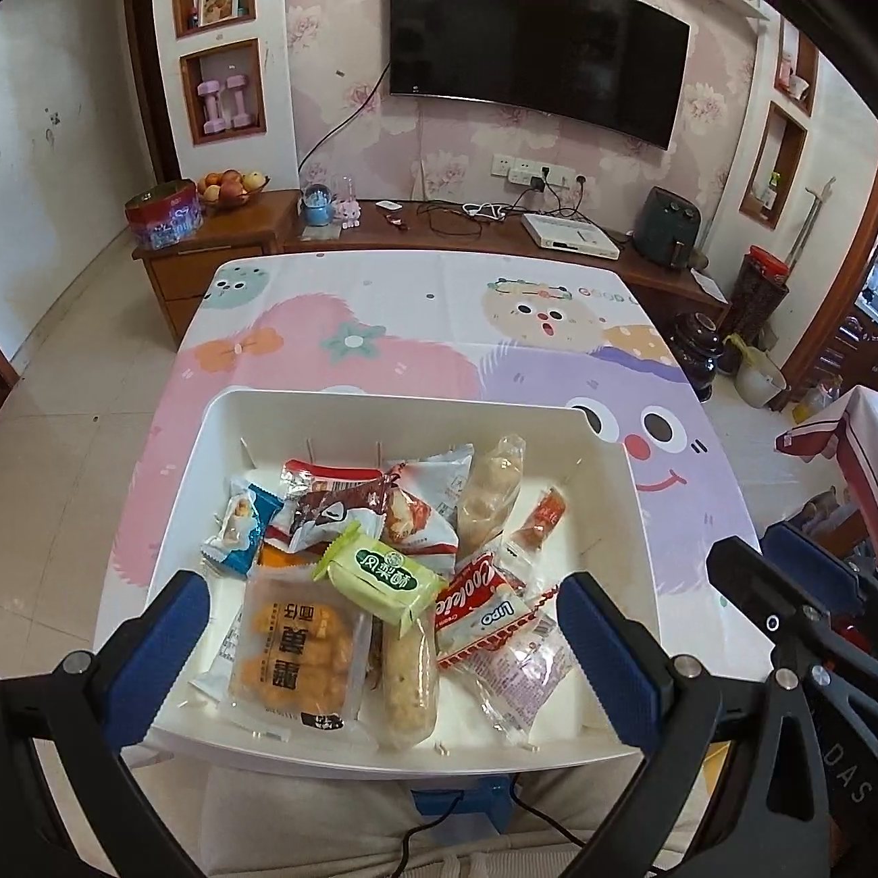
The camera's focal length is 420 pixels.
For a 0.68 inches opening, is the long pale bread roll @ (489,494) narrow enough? no
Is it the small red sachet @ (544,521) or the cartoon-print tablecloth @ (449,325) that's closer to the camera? small red sachet
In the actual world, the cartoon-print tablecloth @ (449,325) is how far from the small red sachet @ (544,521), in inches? 10.8
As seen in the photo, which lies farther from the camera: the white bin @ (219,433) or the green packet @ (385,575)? white bin
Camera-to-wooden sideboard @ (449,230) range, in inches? 49.6
